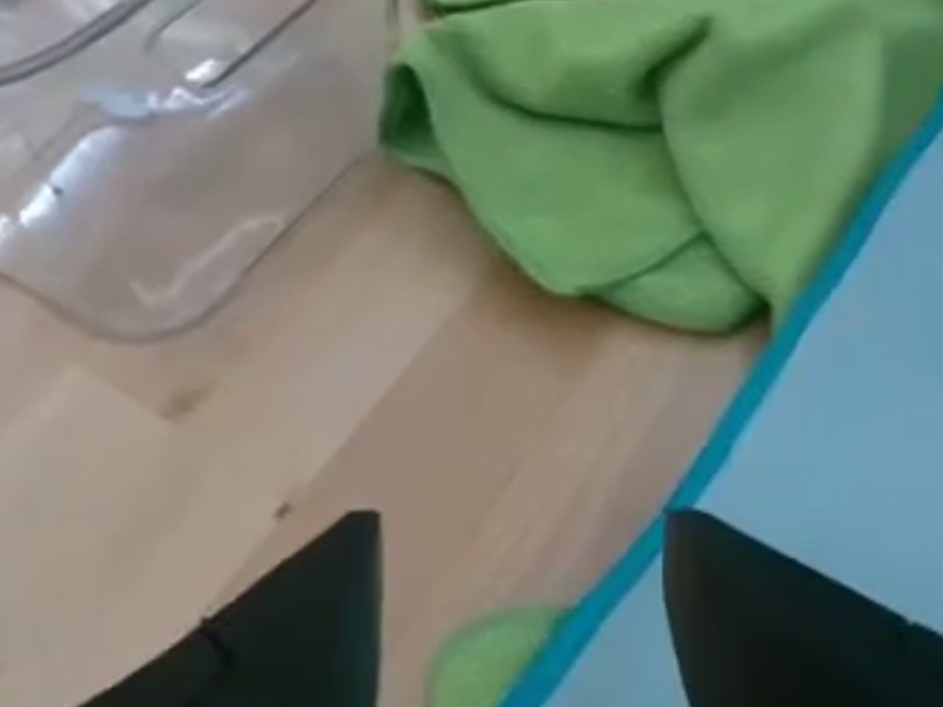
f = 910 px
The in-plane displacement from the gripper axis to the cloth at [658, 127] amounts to 60 millimetres right and 37 millimetres up.
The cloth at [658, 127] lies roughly 232 millimetres from the fingertips.
